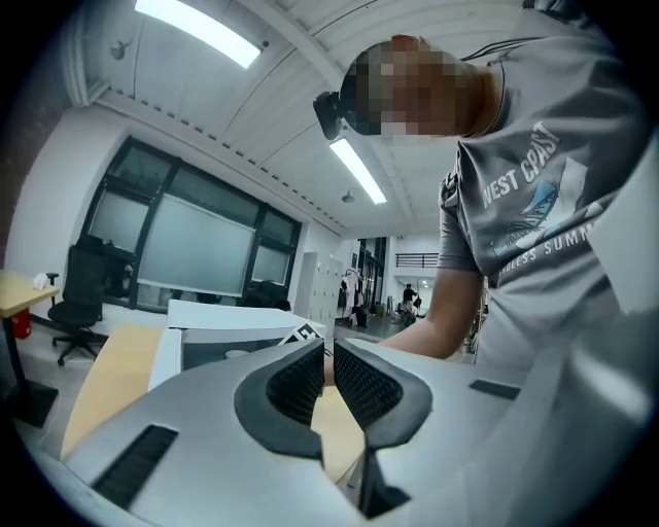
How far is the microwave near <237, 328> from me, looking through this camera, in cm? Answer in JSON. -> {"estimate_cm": 32}
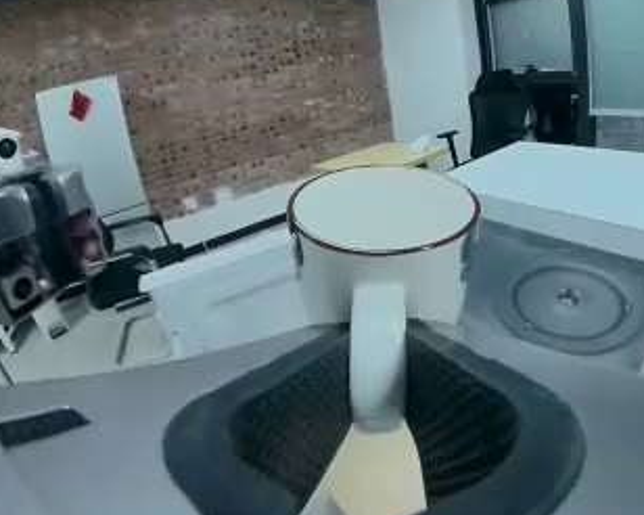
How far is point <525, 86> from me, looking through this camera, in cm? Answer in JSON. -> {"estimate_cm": 203}
